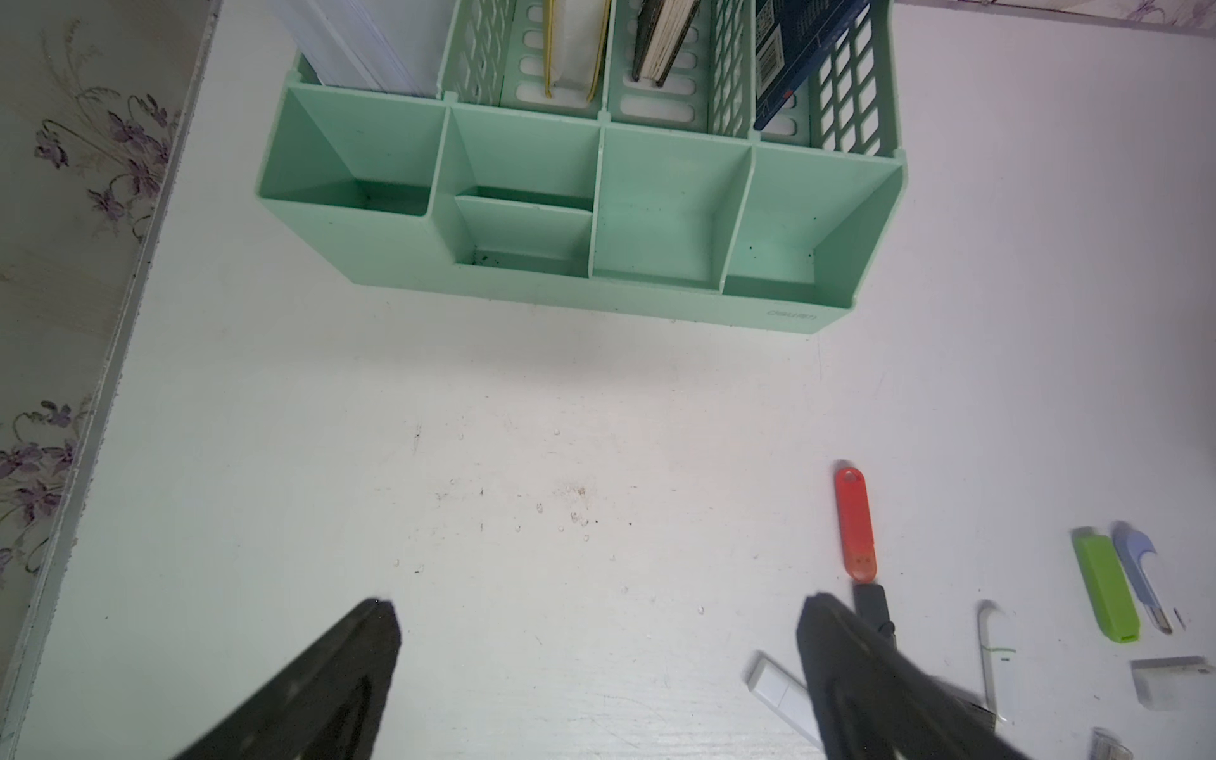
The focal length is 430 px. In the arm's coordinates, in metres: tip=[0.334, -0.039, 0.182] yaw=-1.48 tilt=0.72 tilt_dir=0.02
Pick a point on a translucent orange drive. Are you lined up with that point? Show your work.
Translucent orange drive: at (850, 481)
Spot straight below the gripper: (586, 536)
Gap right in the picture ~ 0.169 m
Gap up in the picture ~ 0.030 m
Picture right, in the arm's axes = (cos(yaw), sin(yaw)) = (cos(-1.48), sin(-1.48)) = (0.091, -0.996)
Picture up, in the arm's axes = (-sin(yaw), cos(yaw)) = (0.996, 0.091)
Move = gap right * picture right + gap up * picture up = 0.169 * (0.091, -0.996) + 0.030 * (0.996, 0.091) = (0.045, -0.166) m
Target = tip + move = (0.334, -0.039) + (0.045, -0.166) = (0.379, -0.205) m
Length of the move = sqrt(0.045**2 + (-0.166)**2) = 0.172 m
Lined up (within 0.02 m)? 0.172 >= 0.02, so no
